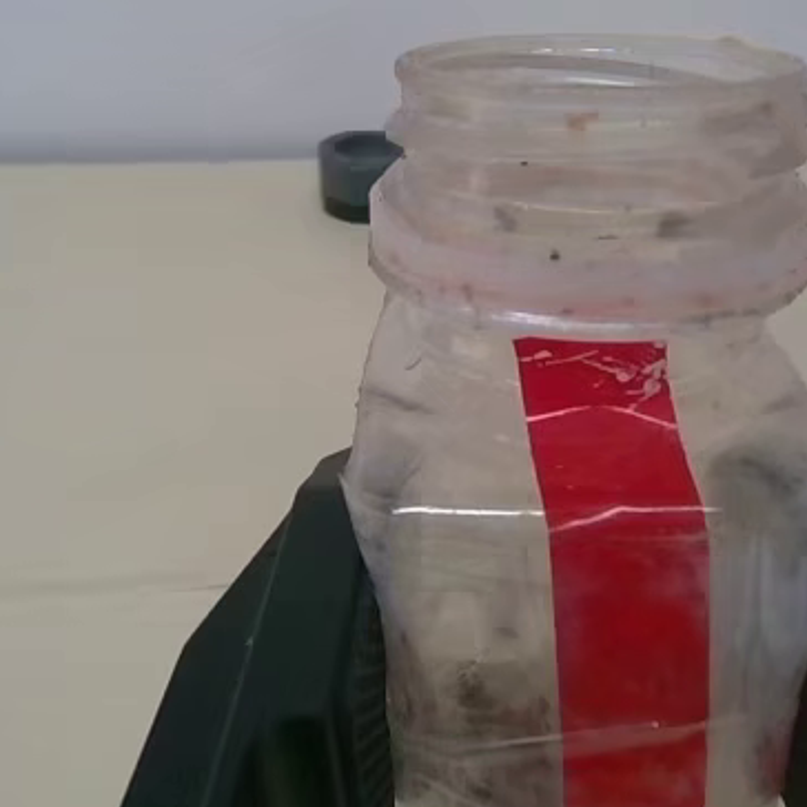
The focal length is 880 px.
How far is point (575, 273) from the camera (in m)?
0.066
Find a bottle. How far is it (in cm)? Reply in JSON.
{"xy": [597, 488], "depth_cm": 6.4}
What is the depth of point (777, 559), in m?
0.065
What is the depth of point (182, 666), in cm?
6.4
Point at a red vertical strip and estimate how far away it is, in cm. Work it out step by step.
Location: (628, 528)
Opposite edges: (557, 629), (707, 615)
Size in the image = √((707 - 557)² + (629 - 615)²) = 151 px
Actual size ≈ 1.1 cm
Depth = focal length · actual size / size in the image = 880 · 1.1 / 151 = 6.4 cm
